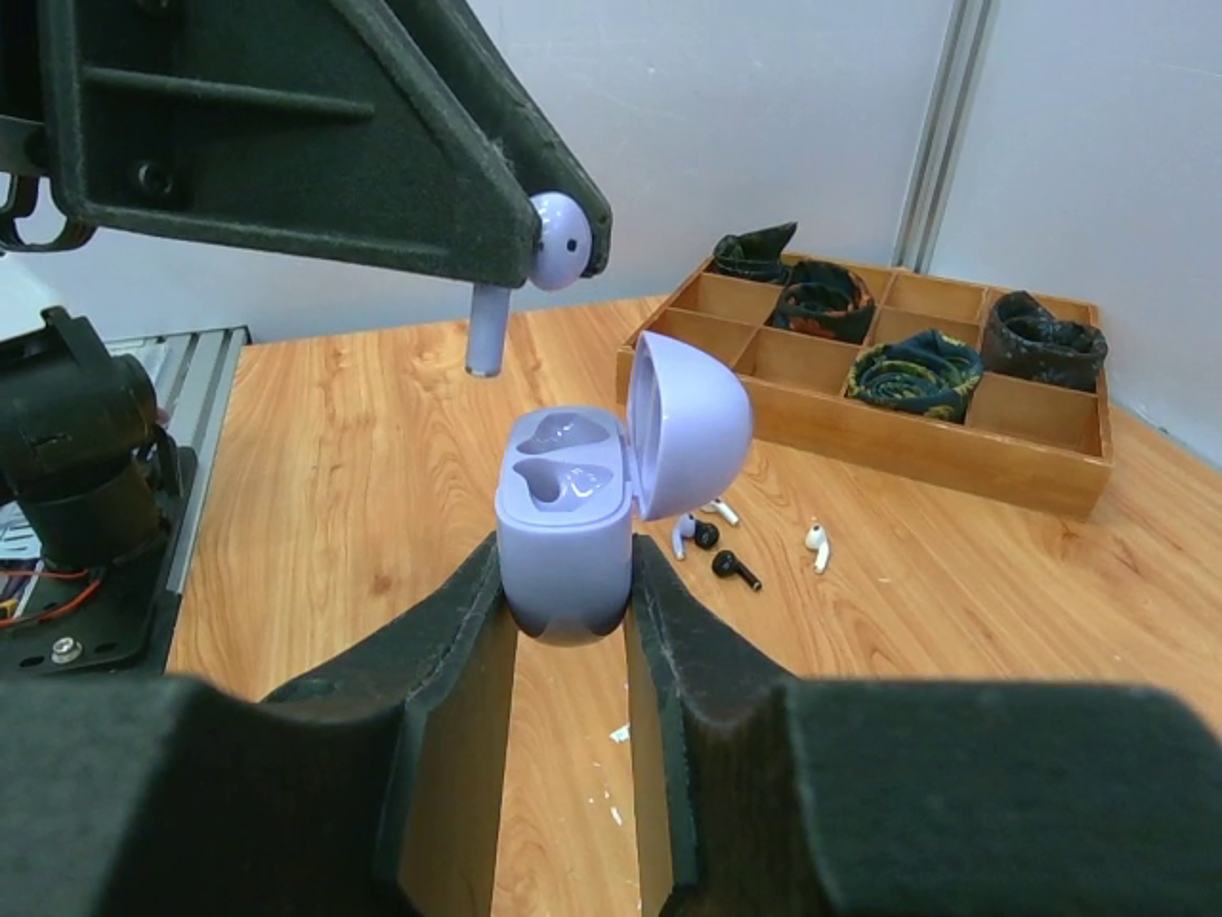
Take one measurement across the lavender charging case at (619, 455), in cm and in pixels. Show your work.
Physical size ≈ 4.7 cm
Opposite edges: (507, 598), (701, 353)
Size in pixels = sqrt((701 - 507)^2 + (598 - 353)^2) = 313 px
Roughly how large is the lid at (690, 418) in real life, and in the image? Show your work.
Physical size ≈ 2.5 cm
Opposite edges: (690, 346), (690, 511)
Size in pixels = 511 - 346 = 165 px
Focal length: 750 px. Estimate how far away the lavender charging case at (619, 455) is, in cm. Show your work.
Distance = focal length * physical size / size in pixels = 750 * 4.7 / 313 = 11.3 cm
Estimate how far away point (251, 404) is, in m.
0.608
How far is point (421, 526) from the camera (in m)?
0.488
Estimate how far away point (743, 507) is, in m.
0.505
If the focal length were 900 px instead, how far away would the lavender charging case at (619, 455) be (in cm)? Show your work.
Distance = focal length * physical size / size in pixels = 900 * 4.7 / 313 = 13.5 cm
